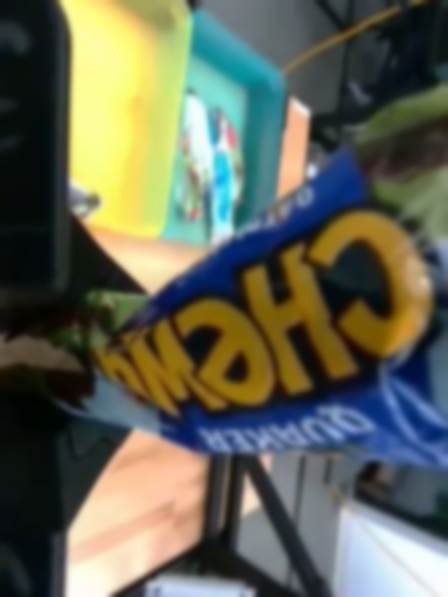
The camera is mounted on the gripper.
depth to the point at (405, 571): 3.0 meters.
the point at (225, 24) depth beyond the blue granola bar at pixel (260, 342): 1.7 meters.
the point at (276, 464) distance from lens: 2.4 meters.
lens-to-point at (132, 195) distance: 0.5 meters.
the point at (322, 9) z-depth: 2.3 meters.
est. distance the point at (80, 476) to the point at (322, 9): 2.9 meters.
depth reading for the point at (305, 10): 2.1 meters.
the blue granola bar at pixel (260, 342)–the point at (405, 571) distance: 3.8 meters.
